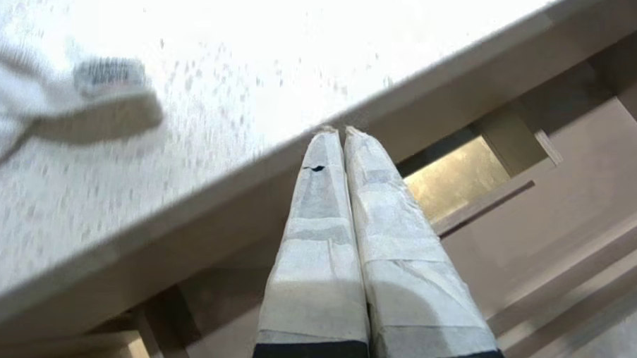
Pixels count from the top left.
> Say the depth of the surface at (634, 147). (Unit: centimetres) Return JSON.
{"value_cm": 86.9}
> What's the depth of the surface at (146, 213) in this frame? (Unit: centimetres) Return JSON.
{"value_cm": 22.1}
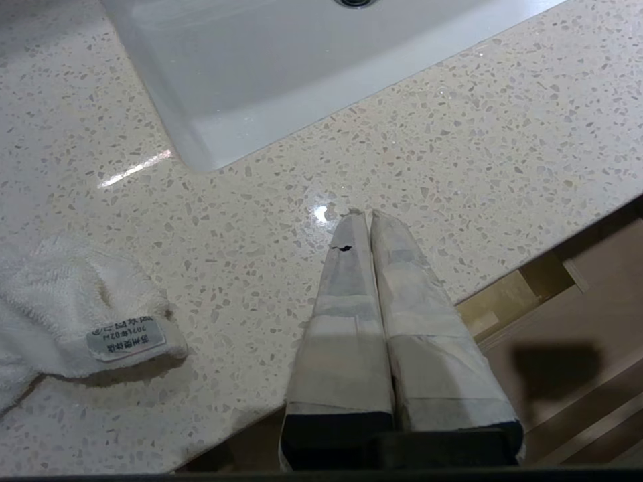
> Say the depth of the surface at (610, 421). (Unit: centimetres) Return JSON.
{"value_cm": 68.4}
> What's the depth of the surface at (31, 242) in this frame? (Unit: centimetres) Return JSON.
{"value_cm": 23.4}
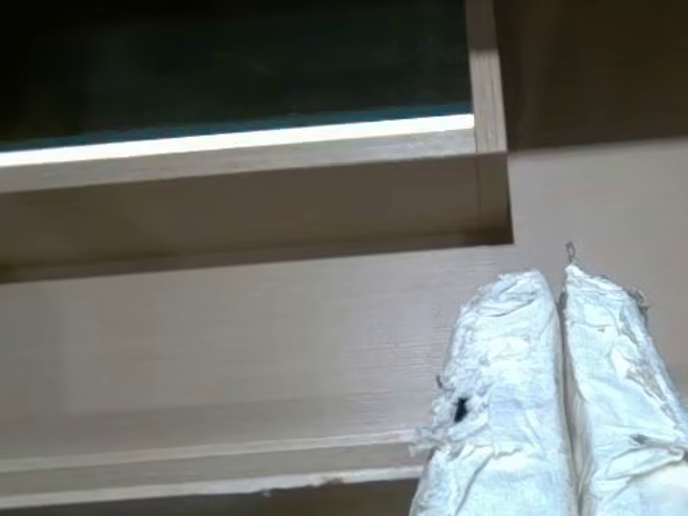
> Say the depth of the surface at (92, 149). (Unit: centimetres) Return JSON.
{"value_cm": 72.6}
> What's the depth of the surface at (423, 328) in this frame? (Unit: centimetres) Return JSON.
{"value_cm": 61.2}
